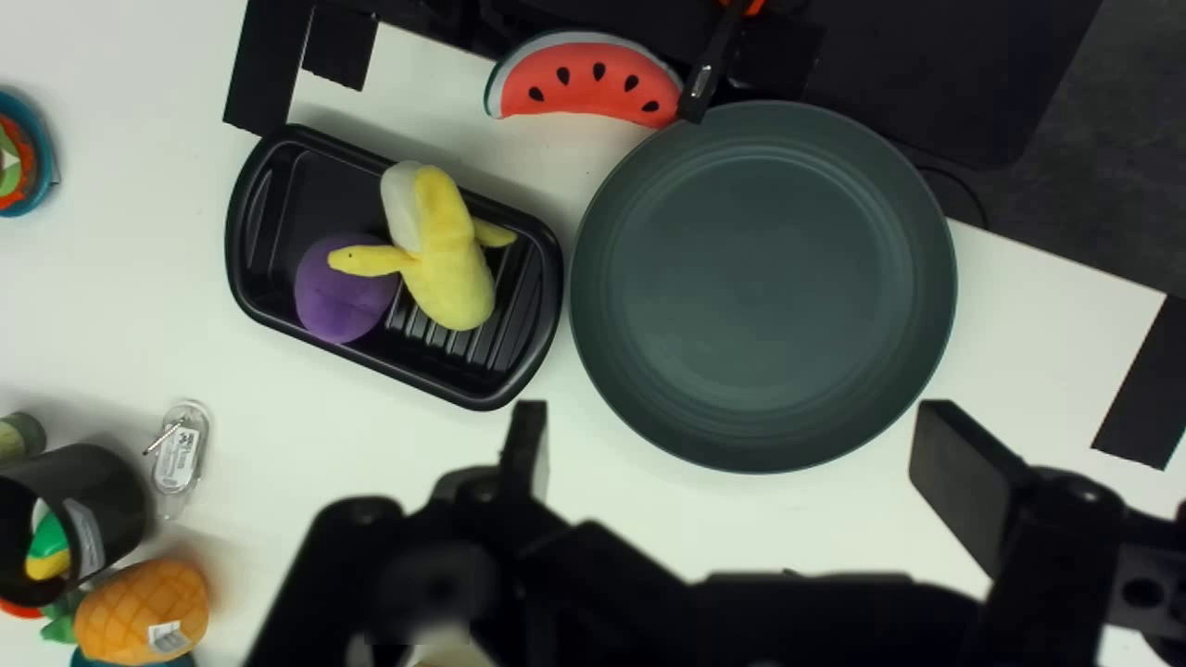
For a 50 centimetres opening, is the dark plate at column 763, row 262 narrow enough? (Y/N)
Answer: Y
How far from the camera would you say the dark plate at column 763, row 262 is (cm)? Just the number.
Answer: 47.3
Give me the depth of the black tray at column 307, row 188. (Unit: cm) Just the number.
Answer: 51.7
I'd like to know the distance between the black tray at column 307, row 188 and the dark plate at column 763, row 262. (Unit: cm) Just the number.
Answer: 34.4
